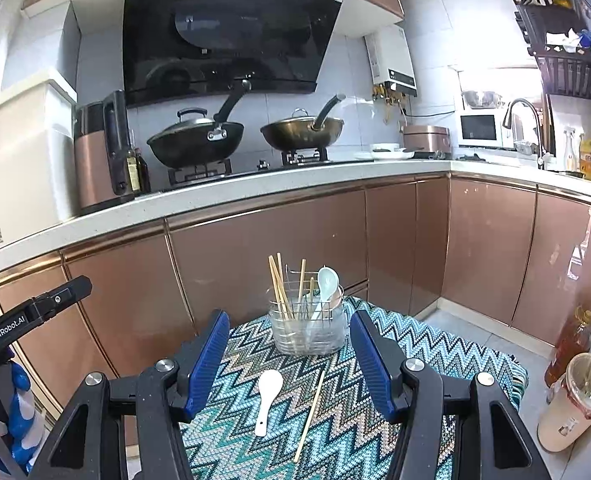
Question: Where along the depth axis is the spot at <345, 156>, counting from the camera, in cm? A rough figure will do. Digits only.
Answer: 141

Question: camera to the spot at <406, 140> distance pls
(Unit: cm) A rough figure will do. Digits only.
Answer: 150

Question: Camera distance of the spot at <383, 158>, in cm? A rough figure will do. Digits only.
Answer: 102

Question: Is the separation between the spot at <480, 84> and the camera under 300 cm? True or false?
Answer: True

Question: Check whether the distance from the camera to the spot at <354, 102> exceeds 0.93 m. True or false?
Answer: True

